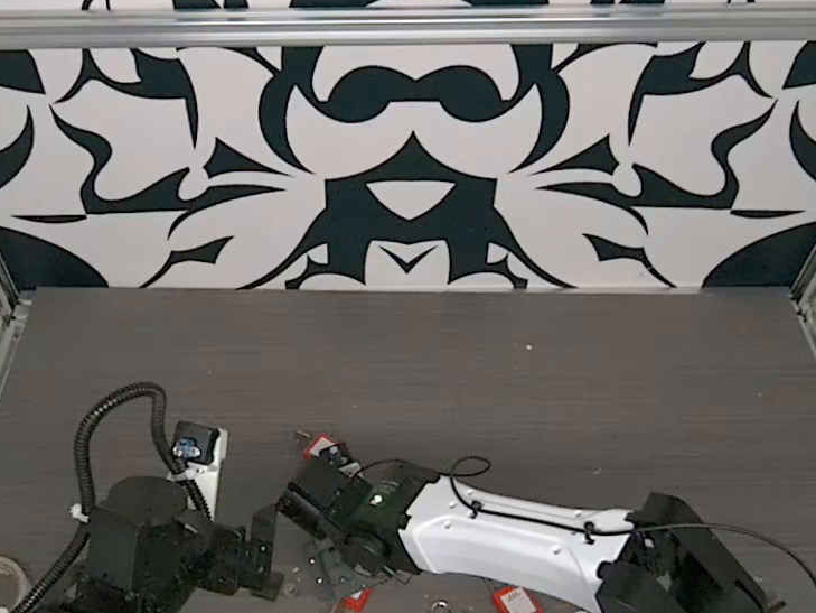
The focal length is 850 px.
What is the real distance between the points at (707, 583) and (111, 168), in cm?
90.7
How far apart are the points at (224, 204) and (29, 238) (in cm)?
29.6
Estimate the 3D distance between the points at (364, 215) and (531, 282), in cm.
28.5
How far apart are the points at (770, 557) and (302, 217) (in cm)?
81.4
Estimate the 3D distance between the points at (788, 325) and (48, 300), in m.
1.09
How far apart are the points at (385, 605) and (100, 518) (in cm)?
43.2
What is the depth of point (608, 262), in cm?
125.6
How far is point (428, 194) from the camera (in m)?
1.17
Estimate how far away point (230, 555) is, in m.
0.71
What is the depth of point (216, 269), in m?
1.26
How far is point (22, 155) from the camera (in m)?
1.11
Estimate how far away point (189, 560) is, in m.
0.68
